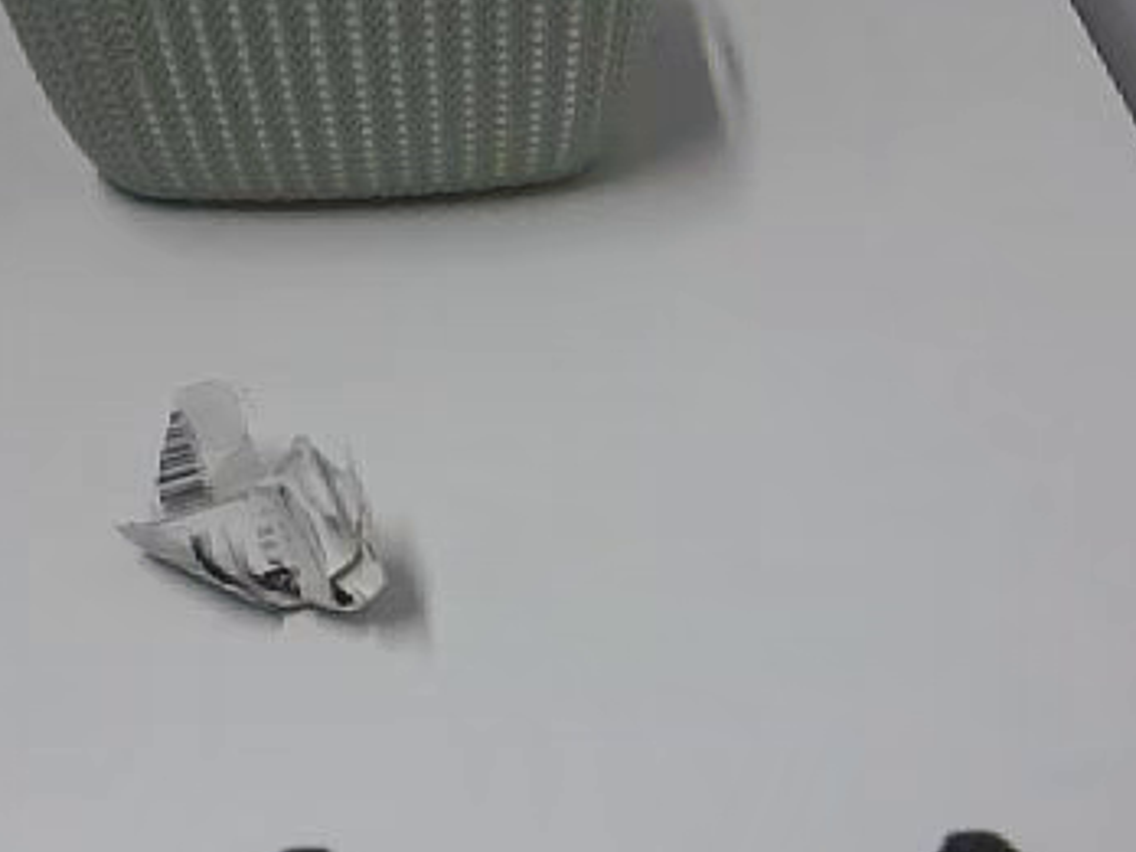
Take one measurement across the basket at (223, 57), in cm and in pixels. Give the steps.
Actual span ≈ 18.1 cm
Opposite edges: (31, 57), (631, 57)
Span in the image = 631 − 31 = 600 px
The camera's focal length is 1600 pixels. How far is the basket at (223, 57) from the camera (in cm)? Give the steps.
Distance from the camera = focal length × actual span ÷ span in the image = 1600 × 18.1 ÷ 600 = 48.3 cm
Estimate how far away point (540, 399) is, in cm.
47.9
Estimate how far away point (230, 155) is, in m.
0.507
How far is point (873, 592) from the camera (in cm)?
43.8
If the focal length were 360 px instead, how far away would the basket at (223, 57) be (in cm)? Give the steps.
Distance from the camera = focal length × actual span ÷ span in the image = 360 × 18.1 ÷ 600 = 10.9 cm
